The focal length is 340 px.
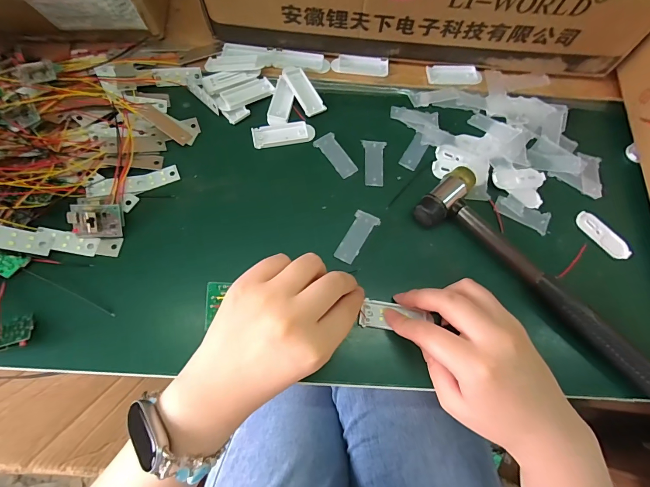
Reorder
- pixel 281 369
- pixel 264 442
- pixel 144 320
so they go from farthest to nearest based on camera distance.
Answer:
pixel 264 442 → pixel 144 320 → pixel 281 369

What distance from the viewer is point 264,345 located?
195 millimetres

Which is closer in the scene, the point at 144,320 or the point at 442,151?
the point at 144,320

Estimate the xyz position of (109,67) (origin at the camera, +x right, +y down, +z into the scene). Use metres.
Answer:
(-0.202, -0.165, 0.318)

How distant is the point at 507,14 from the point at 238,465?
51.7 cm

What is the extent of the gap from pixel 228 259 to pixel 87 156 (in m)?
0.146

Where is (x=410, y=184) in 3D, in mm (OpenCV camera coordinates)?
(78, -54, 310)

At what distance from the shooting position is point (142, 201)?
29.1cm

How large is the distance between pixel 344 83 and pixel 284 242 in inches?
7.01

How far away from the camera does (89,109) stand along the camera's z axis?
0.300m

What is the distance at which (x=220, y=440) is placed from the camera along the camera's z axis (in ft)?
0.689

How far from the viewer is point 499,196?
1.011 feet

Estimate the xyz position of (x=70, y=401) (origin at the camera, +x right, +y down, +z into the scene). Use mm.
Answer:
(-399, 248, 532)

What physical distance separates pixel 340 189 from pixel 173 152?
156 millimetres

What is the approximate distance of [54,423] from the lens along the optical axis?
485 mm

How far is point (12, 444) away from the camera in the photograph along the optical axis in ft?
1.428

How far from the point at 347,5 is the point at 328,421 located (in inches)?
16.85

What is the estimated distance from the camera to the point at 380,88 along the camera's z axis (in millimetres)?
343

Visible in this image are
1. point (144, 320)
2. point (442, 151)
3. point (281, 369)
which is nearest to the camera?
point (281, 369)

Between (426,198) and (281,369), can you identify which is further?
(426,198)

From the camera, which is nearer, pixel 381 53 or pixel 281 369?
pixel 281 369

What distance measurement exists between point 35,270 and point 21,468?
1.031ft

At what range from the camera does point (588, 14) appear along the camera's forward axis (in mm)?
286
